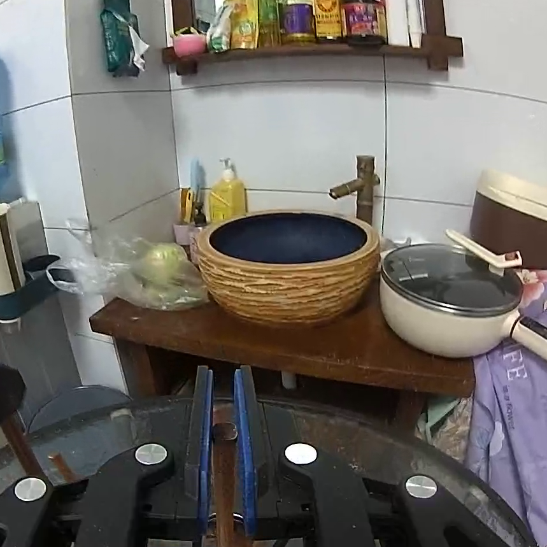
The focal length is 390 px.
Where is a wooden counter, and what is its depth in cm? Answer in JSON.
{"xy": [285, 349], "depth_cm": 69.5}
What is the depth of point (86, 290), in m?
0.795
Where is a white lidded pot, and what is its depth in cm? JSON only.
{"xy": [451, 304], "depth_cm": 54.9}
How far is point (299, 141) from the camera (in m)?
0.976
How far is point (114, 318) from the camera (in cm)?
84.7
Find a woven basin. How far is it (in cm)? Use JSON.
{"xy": [288, 279], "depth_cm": 66.3}
